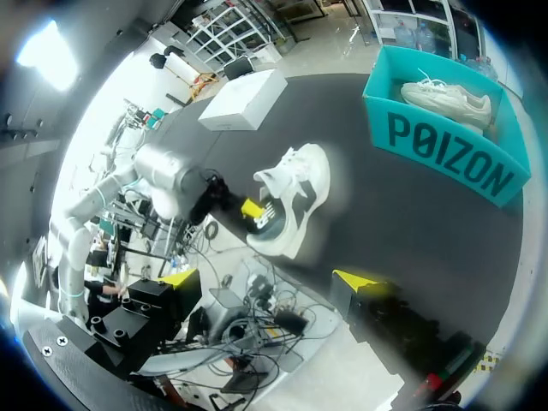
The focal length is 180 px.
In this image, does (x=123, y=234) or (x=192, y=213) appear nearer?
(x=192, y=213)

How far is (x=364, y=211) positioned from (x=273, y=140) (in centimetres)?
37.4

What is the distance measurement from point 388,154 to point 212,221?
1703 mm

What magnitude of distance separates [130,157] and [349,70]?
179.07 inches

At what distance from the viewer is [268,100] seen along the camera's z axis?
0.626 metres

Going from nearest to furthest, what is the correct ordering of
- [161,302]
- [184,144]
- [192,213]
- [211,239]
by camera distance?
[161,302]
[192,213]
[184,144]
[211,239]

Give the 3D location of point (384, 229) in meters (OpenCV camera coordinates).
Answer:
(0.237, 0.045, 0.311)

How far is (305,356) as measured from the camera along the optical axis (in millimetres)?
804

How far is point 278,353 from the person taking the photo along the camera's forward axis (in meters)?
0.753

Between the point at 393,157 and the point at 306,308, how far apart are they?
0.929 meters

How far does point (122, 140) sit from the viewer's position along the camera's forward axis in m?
2.920

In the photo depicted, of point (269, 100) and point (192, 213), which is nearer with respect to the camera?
point (192, 213)

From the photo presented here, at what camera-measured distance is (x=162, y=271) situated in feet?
6.705

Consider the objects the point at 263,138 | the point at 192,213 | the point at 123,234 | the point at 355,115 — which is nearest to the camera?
the point at 192,213

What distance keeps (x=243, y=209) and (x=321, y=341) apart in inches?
38.18

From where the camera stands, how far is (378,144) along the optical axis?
355mm

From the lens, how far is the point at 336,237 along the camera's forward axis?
1.201ft

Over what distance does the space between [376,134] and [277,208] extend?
0.922 feet

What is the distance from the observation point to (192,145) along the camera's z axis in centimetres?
95.8

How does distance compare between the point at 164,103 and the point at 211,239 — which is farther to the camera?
the point at 164,103

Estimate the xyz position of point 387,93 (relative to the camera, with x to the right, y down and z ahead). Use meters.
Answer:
(0.341, -0.326, 0.356)

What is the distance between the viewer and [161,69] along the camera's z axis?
10.080 feet

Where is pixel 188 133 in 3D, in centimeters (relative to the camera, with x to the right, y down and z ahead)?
(-54.7, -51.4, 108.8)
